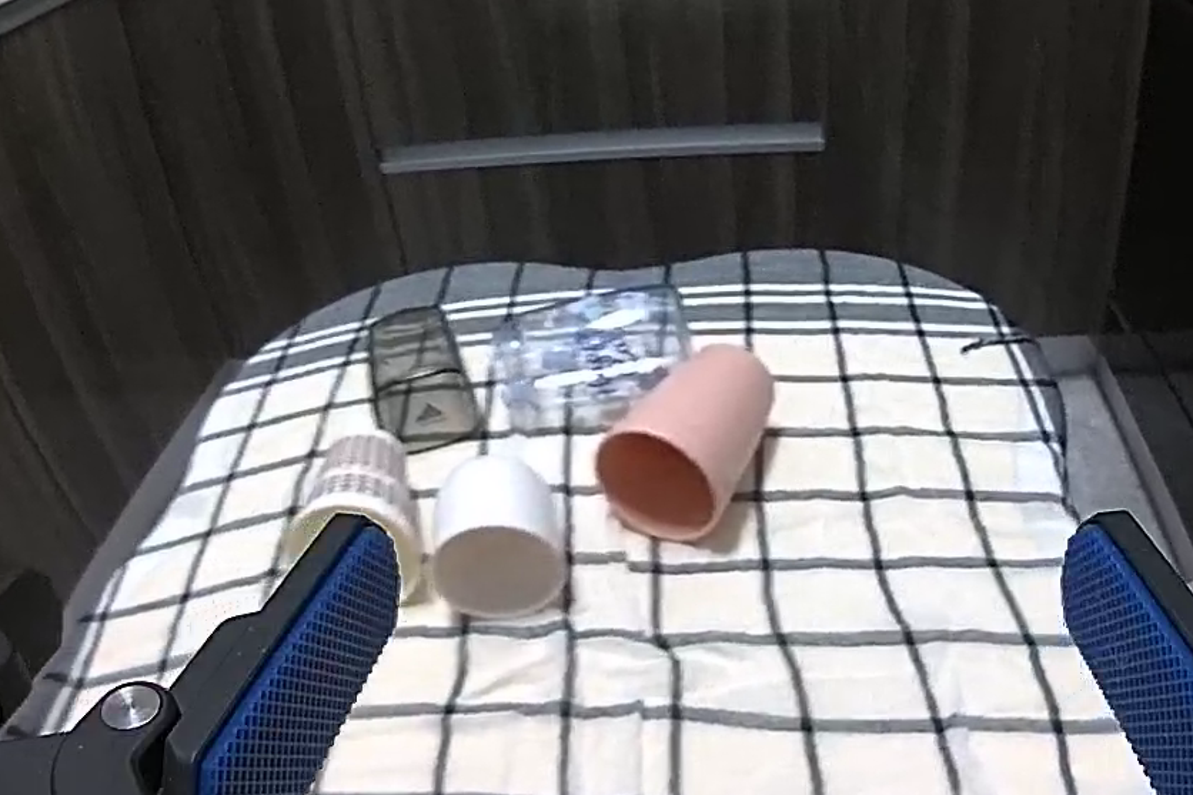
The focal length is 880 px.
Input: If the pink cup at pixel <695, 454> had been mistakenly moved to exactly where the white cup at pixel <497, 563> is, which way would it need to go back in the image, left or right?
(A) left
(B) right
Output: (B) right
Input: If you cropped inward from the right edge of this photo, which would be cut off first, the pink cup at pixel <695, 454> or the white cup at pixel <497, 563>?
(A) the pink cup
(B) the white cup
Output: (A) the pink cup
